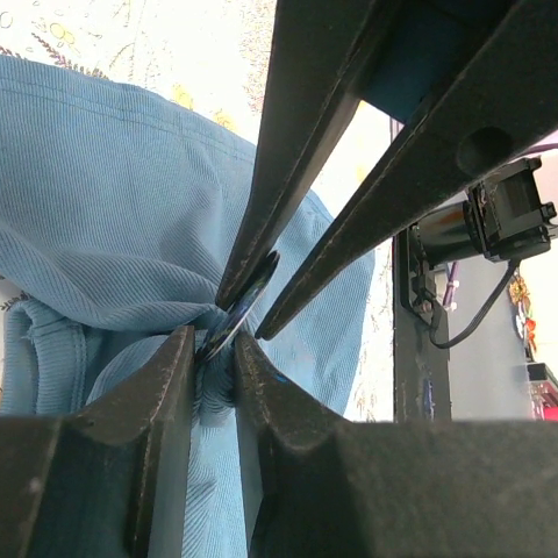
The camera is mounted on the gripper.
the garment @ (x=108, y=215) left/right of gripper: left
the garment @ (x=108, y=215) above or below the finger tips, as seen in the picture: above
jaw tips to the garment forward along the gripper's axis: 3.4 inches
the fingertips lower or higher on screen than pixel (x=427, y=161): lower
